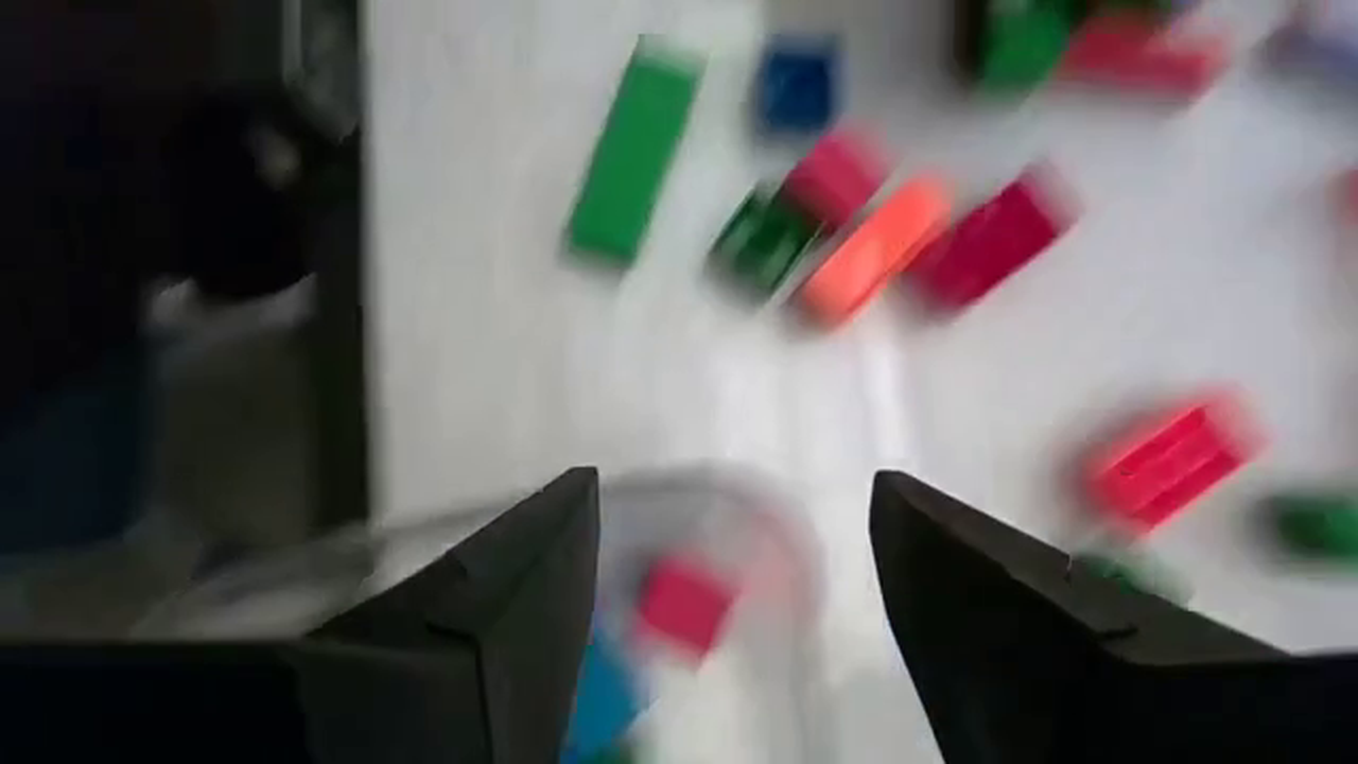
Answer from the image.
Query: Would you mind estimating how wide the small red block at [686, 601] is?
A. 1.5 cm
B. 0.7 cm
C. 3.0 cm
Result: C
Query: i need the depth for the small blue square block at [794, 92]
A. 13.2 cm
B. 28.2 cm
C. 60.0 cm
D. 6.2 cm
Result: B
